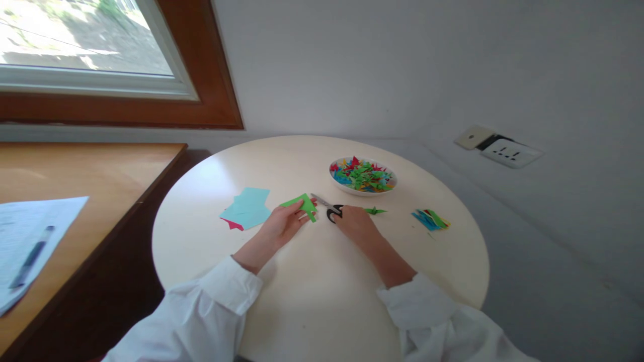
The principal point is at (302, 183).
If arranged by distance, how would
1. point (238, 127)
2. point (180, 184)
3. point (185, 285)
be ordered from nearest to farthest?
point (185, 285)
point (180, 184)
point (238, 127)

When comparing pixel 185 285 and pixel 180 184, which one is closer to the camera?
pixel 185 285

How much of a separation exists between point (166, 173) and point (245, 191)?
1.014 feet

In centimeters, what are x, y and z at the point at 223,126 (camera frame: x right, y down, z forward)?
(-32.1, -30.4, 65.1)

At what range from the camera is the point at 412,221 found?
0.392 metres

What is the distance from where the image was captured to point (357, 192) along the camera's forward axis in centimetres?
43.2

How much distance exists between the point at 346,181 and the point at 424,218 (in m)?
0.223

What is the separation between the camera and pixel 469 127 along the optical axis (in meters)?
0.607

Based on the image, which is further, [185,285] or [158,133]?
[158,133]

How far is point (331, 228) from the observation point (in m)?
0.356

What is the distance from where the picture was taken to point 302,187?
17.74 inches

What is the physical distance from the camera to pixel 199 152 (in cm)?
72.4

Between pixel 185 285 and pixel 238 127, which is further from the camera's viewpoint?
pixel 238 127

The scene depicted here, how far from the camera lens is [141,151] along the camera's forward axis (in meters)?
0.569

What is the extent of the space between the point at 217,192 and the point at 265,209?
5.81 inches

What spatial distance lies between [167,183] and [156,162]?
3.69 inches

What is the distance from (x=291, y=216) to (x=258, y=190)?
16.3 cm

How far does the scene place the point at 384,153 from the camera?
2.069ft

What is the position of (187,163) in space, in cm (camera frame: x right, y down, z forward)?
(-50.0, -11.0, 69.9)

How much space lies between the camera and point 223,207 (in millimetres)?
381

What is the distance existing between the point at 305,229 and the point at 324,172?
24.3 centimetres

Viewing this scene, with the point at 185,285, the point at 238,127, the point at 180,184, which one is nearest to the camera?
the point at 185,285

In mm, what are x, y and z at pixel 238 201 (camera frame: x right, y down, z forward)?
(-159, 64, 400)
